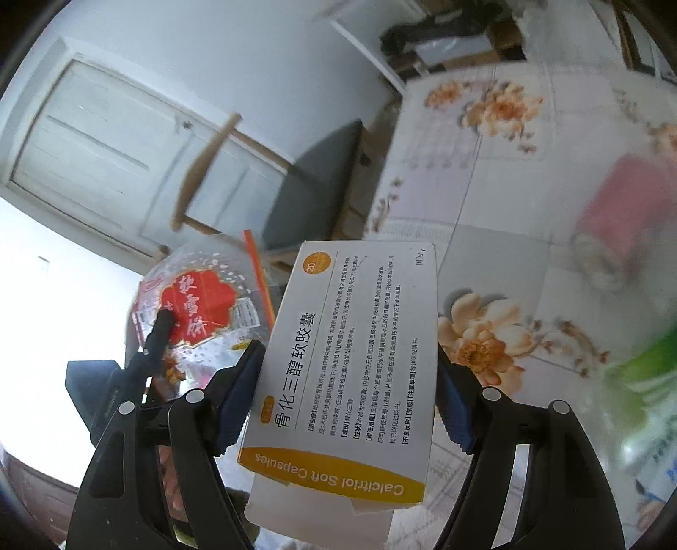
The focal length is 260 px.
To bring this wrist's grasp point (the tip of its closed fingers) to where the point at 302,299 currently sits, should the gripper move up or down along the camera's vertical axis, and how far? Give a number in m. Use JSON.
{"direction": "up", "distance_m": 0.025}

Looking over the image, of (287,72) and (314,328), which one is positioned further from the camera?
(287,72)

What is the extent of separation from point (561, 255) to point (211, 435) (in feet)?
0.779

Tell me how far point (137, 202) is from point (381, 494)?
5.172ft

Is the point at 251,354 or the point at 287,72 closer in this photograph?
the point at 251,354

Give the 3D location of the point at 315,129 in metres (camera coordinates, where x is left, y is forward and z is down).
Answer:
(0.152, 1.195, -0.767)

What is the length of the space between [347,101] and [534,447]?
153.8cm

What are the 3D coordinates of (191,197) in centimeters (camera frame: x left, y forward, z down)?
(46.1, 65.7, -23.7)

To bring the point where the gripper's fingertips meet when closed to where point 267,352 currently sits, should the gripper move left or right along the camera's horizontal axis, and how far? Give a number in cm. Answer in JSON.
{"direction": "left", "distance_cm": 3.5}

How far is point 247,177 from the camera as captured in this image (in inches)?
52.37

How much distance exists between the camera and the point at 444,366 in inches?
3.53

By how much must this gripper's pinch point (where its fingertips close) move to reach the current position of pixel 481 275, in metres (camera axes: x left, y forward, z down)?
(-0.113, 0.067, -0.037)

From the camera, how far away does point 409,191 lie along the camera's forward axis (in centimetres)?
29.2

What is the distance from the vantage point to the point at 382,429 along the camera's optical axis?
0.078 meters

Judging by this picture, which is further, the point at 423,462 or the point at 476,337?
the point at 476,337

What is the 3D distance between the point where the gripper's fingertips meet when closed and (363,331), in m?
0.027

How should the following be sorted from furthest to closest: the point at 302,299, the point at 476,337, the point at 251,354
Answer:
the point at 476,337 > the point at 302,299 > the point at 251,354

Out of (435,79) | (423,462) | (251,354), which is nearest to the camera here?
(423,462)

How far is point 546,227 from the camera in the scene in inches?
6.52

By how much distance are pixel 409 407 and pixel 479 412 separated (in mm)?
25

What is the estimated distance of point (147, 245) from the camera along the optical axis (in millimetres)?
1146

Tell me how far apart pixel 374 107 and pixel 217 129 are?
0.892 meters

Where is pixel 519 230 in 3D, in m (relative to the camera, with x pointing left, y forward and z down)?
(-0.150, 0.184, -0.039)

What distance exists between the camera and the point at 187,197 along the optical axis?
2.096ft

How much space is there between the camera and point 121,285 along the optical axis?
3.411 feet

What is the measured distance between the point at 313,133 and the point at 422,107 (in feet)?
3.325

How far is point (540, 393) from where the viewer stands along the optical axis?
0.128 meters
